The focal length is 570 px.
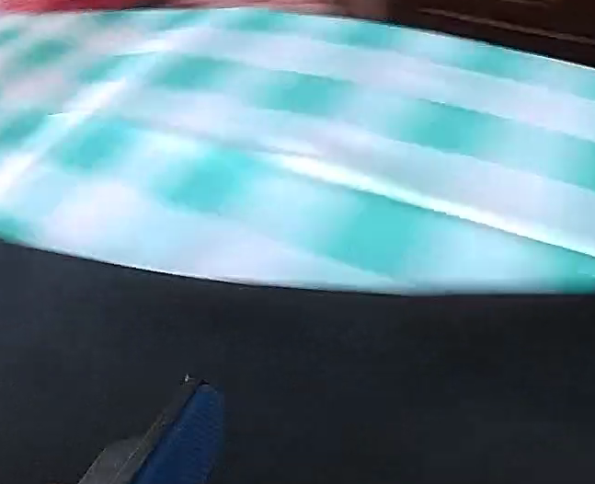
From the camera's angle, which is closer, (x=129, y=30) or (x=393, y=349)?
(x=393, y=349)

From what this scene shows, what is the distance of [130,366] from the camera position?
0.844 ft

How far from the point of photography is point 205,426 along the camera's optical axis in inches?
4.23

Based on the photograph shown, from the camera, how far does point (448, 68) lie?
430 millimetres

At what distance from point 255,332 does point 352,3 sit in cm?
88.6

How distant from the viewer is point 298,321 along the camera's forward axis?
0.261 metres

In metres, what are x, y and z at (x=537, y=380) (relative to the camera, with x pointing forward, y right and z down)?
(0.213, 0.097, 0.058)

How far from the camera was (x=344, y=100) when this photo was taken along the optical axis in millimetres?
406

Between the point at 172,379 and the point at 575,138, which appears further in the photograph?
the point at 575,138

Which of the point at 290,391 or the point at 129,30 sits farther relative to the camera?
the point at 129,30

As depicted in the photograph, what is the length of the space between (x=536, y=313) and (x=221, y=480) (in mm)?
154

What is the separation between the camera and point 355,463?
0.207 m

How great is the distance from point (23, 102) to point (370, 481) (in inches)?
18.45

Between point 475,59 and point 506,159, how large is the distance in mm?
141

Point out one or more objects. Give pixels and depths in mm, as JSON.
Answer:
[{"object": "pants", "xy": [417, 364], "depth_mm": 233}]

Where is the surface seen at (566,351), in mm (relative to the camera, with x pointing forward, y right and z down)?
(219, 113, 47)

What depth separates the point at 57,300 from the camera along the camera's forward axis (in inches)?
11.62

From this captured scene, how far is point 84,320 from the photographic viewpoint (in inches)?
11.11
